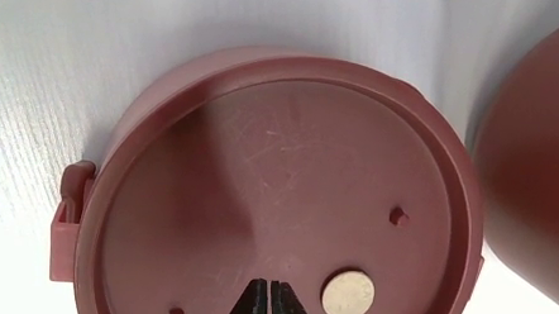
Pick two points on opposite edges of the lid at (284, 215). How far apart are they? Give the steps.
True size ≈ 13.7 cm
Edges: (83, 212), (479, 218)
Apparent size = √((479 - 83)² + (218 - 212)²) = 396 px
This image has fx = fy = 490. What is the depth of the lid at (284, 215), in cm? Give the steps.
Distance = focal length · true size / apparent size = 490 · 13.7 / 396 = 17.0 cm
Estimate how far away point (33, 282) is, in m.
0.221
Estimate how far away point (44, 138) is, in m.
0.199
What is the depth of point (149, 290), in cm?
16.9
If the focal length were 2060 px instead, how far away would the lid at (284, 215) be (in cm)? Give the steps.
Distance = focal length · true size / apparent size = 2060 · 13.7 / 396 = 71.3 cm
